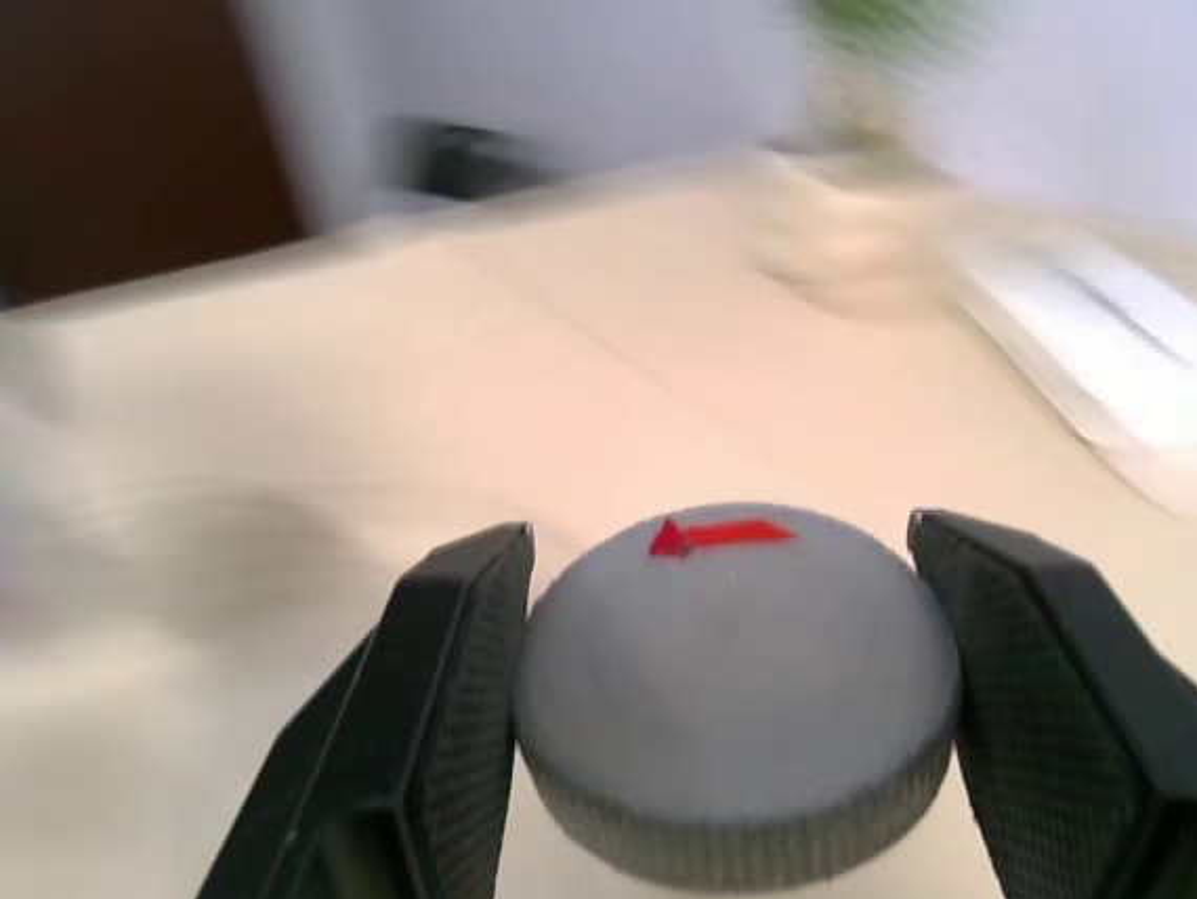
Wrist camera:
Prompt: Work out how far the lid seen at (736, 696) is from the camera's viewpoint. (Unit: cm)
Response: 7.8

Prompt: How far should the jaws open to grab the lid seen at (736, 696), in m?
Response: 0.043

